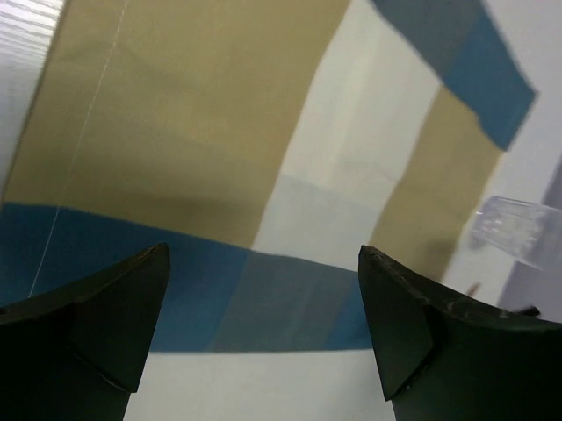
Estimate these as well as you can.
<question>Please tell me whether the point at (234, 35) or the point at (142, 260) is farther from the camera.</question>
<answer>The point at (234, 35)</answer>
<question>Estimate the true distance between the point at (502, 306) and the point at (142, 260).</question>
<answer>0.755 metres</answer>
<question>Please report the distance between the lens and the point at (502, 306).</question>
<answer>0.668 metres</answer>
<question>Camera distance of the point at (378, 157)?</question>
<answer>0.319 metres</answer>
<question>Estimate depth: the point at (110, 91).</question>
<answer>0.181 metres</answer>
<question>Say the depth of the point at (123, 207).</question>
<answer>0.204 metres</answer>
